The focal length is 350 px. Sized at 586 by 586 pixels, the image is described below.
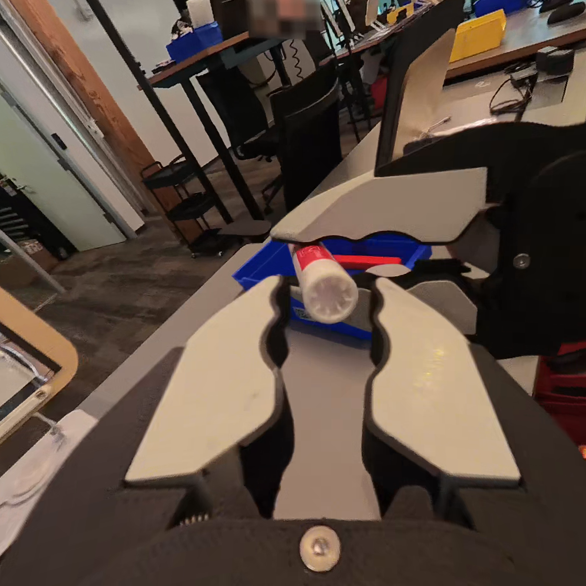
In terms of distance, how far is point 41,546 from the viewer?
56 mm

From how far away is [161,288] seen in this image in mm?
2900

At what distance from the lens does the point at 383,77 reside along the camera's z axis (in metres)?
4.25

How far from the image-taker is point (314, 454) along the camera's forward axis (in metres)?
0.43

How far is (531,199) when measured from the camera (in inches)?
4.48

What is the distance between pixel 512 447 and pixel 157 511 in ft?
0.21

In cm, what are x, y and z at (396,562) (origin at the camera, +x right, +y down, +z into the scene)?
(1.5, 3.7, 4.5)

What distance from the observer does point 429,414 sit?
2.77 inches

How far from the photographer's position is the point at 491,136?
115 mm

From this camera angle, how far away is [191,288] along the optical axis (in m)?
2.65

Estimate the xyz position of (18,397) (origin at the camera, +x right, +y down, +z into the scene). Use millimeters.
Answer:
(-375, 147, 533)

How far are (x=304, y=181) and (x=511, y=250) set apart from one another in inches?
48.94

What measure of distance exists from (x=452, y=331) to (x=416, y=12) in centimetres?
562.6

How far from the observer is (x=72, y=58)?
2.65 m

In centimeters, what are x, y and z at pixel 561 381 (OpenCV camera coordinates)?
(64.3, 21.0, 75.5)

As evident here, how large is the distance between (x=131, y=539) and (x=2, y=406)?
0.60 metres
